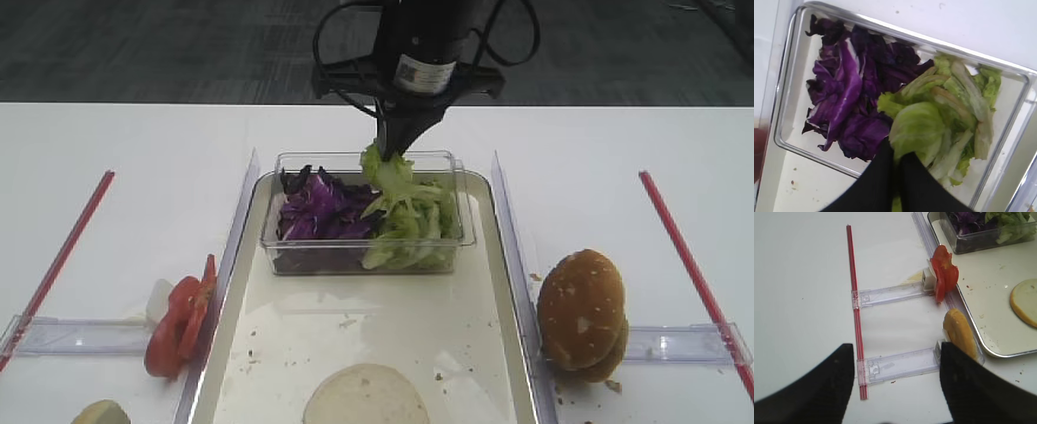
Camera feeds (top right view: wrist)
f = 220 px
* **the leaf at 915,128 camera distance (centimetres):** 10.9
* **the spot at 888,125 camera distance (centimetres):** 20.6
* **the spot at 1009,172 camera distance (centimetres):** 21.8
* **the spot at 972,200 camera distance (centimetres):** 23.1
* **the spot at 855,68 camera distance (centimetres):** 19.5
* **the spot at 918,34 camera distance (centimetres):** 21.3
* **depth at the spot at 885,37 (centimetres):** 20.6
